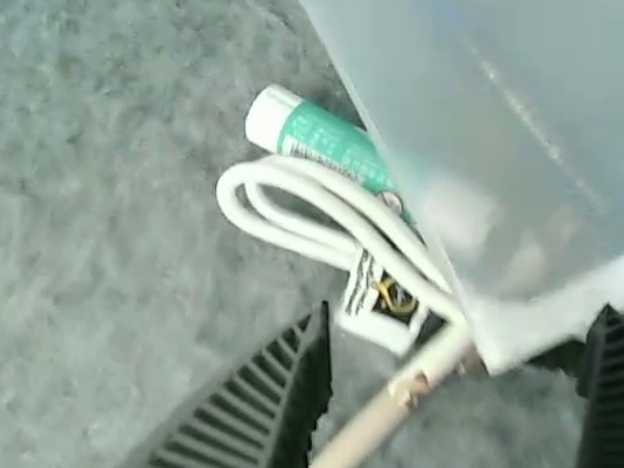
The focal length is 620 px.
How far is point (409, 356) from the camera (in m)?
0.20
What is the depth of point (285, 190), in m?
0.21
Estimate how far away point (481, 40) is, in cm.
19.5
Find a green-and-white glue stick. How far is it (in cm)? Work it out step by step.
Location: (286, 123)
Edges: (251, 106), (388, 175)
Size in pixels = sqrt((388 - 251)^2 + (175 - 106)^2) = 153 px
Real size ≈ 4.8 cm
Depth = focal length * real size / size in pixels = 620 * 4.8 / 153 = 19.5 cm
